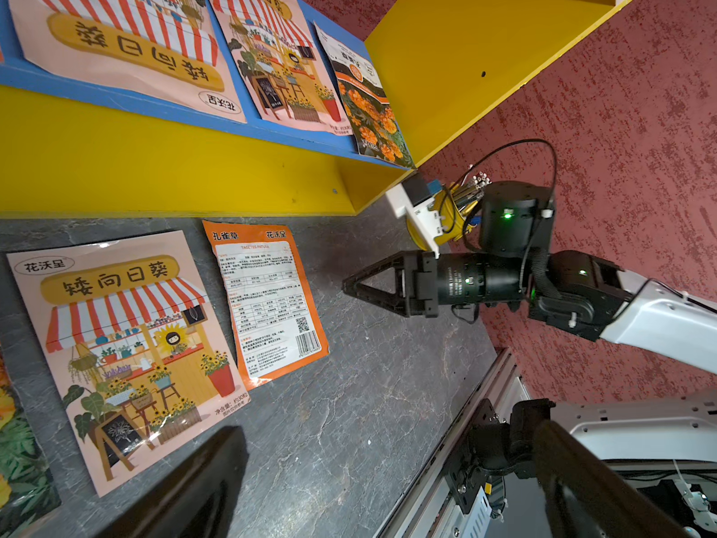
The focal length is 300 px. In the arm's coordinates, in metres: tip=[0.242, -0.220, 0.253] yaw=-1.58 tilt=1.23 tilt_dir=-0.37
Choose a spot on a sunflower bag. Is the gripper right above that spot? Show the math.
Sunflower bag: pixel (125, 335)
Going straight down, the gripper lands at: (167, 470)
Gap right in the image ≈ -0.063 m
Gap up in the image ≈ 0.085 m
Image right, in the arm's axes = (cos(yaw), sin(yaw)) = (cos(-1.58), sin(-1.58)) = (-0.009, -1.000)
Image up, in the arm's axes = (-sin(yaw), cos(yaw)) = (1.000, -0.009)
Move = gap right · image right + gap up · image up = -0.063 · (-0.009, -1.000) + 0.085 · (1.000, -0.009) = (0.086, 0.062) m
New position = tip + move = (0.242, -0.220) + (0.086, 0.062) = (0.328, -0.158) m
Distance to move = √(0.086² + 0.062²) = 0.106 m
Lined up (within 0.02 m)? 0.106 ≥ 0.02, so no
